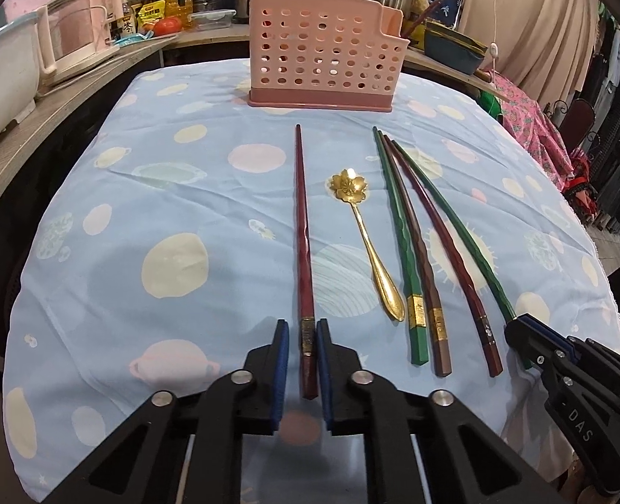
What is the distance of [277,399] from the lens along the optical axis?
7.2cm

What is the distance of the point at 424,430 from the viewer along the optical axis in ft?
0.200

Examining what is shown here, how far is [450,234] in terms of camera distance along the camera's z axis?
183 millimetres

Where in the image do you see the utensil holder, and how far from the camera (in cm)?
(323,49), 22.4 cm

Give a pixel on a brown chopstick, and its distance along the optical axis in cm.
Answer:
(419, 254), 16.5 cm

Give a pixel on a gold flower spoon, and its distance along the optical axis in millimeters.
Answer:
[369,241], 168 millimeters

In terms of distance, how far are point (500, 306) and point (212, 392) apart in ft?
0.607

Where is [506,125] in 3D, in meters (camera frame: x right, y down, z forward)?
(0.790, -0.507, 0.742)

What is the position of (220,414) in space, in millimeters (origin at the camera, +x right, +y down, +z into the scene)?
(-24, 44, 59)

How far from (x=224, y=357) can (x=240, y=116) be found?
24.2 centimetres

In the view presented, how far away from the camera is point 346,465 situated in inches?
3.59

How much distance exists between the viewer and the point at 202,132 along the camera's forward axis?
0.229 metres

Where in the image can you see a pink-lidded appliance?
(74, 27)

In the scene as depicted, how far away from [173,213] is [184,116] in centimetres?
16.3

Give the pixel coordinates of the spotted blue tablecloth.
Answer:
[151,203]

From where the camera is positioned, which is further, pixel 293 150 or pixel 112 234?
pixel 293 150

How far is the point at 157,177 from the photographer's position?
184mm

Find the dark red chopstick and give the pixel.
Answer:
(302,237)

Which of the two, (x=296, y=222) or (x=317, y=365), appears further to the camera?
(x=296, y=222)

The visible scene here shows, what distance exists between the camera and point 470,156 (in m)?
0.268

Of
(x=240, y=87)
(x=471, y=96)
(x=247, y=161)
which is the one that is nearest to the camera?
(x=247, y=161)

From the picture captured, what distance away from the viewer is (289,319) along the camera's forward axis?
133 mm

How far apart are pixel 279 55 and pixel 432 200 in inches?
8.55
